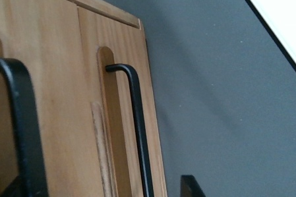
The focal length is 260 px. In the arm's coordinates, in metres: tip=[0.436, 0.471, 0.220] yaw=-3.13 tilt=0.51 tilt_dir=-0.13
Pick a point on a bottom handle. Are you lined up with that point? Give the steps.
Bottom handle: at (139, 145)
Going straight down, the gripper lands at: (193, 120)
Offset right in the image ≈ -0.025 m
Offset up in the image ≈ -0.008 m
Image right, in the arm's axes = (cos(yaw), sin(yaw)) = (cos(-3.13), sin(-3.13)) = (-1.000, -0.012)
Image up, in the arm's axes = (-sin(yaw), cos(yaw)) = (0.012, -1.000)
Move = offset right × image right + offset up × image up = -0.025 × (-1.000, -0.012) + (-0.008) × (0.012, -1.000) = (0.025, 0.008) m
New position = tip + move = (0.436, 0.471) + (0.025, 0.008) = (0.461, 0.479) m
Distance to move = √(0.025² + 0.008²) = 0.026 m
Lined up (within 0.02 m)? 0.026 ≥ 0.02, so no
